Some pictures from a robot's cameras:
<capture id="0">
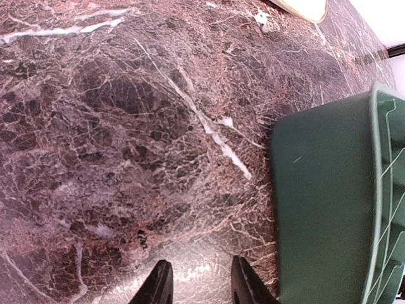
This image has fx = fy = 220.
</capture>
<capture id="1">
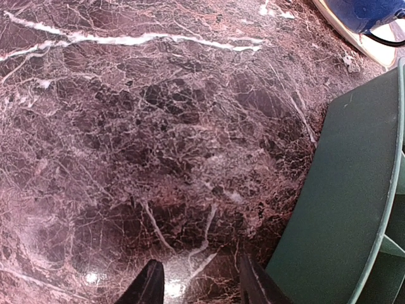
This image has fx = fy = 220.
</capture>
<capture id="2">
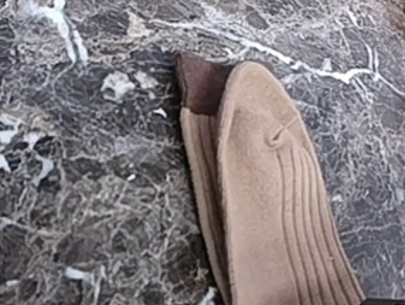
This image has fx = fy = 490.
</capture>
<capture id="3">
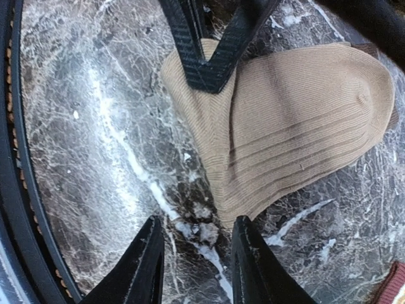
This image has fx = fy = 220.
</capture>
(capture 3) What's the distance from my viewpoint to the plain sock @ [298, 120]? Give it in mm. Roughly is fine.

117

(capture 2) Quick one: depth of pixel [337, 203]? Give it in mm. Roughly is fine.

263

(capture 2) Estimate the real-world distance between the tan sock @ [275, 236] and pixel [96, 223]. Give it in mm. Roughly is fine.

81

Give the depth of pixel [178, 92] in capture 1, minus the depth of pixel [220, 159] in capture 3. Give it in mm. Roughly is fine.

28

